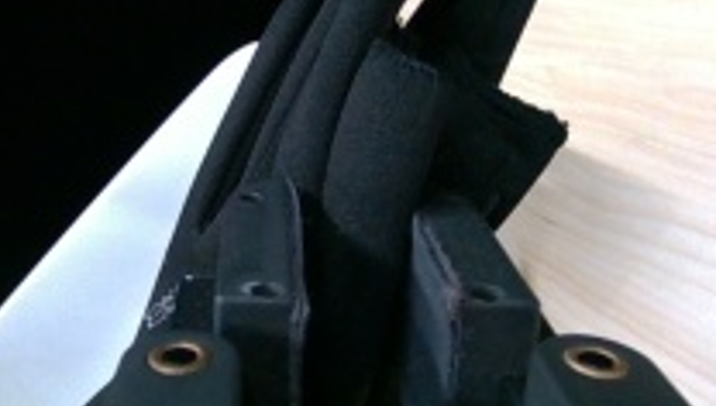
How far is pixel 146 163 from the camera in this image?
0.416 meters

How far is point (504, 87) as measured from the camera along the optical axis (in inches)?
16.72

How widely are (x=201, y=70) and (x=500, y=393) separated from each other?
1.042m

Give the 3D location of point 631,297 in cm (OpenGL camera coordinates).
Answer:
(10.6, -3.7, -31.0)

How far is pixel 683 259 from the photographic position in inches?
12.12

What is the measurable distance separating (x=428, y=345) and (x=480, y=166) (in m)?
0.032

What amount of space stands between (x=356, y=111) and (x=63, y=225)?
1048mm

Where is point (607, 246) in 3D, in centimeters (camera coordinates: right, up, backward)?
(10.3, -1.8, -33.0)

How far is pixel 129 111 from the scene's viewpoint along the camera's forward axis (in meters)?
1.040

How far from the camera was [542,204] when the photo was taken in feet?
1.190

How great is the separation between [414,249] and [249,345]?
25 millimetres

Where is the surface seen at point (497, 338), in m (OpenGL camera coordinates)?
(0.013, -0.013, -0.075)

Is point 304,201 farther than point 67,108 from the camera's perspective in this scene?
No

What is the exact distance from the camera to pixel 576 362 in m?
0.072

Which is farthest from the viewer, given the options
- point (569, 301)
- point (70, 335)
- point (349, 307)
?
point (70, 335)

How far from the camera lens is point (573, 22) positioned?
423mm

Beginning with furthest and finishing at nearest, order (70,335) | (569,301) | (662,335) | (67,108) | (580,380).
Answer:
1. (67,108)
2. (70,335)
3. (569,301)
4. (662,335)
5. (580,380)

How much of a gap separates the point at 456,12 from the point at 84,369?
36.0cm

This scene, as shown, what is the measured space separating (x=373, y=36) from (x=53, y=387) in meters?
0.376

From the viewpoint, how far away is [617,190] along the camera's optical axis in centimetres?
34.3

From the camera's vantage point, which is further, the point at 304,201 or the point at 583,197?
the point at 583,197

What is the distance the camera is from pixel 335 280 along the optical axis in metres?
0.093
